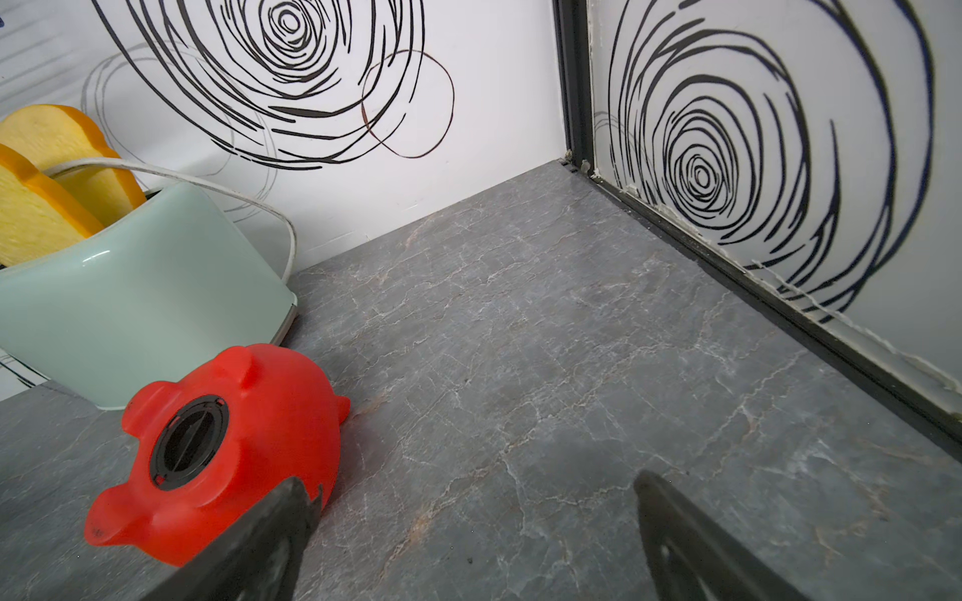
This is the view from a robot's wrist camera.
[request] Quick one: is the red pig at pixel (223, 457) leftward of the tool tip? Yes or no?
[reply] yes
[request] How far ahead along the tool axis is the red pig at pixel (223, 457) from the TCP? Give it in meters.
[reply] Approximately 0.048 m.
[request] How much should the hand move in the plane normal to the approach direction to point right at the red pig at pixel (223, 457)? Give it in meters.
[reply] 0.118 m to the left; 0.046 m down.
